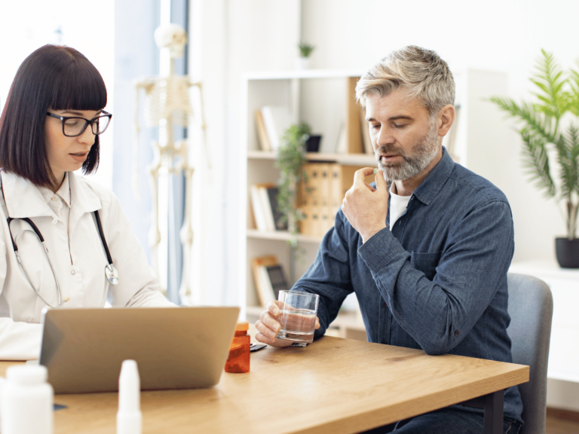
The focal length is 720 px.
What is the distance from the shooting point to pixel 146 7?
407 cm

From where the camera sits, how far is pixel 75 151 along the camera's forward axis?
170 cm

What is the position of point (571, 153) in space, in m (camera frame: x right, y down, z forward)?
(1.26, -0.28, 3.17)

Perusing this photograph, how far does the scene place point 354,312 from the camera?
13.6 feet

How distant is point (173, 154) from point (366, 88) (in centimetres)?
213

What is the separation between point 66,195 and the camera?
174 centimetres

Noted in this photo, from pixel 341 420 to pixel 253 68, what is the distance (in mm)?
3659

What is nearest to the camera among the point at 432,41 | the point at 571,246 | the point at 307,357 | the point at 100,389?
the point at 100,389

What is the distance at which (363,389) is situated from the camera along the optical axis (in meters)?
1.27

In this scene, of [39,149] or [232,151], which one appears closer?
[39,149]

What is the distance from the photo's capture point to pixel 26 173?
1.64 meters

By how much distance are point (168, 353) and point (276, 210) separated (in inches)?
120

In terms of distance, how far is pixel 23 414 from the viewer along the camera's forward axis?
843 mm

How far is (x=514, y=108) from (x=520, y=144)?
0.50m

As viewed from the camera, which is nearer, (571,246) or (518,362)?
(518,362)

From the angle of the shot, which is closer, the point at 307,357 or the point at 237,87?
the point at 307,357

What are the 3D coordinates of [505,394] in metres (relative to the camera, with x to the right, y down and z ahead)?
(0.51, 0.42, 1.67)

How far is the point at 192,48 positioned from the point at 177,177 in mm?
777

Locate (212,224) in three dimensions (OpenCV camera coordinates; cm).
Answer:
(-47, 4, 444)

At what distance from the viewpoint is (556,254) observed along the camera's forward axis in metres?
3.27

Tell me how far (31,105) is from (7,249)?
33cm

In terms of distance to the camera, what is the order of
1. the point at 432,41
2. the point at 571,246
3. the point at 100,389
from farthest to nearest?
the point at 432,41, the point at 571,246, the point at 100,389

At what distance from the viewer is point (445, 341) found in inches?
60.1
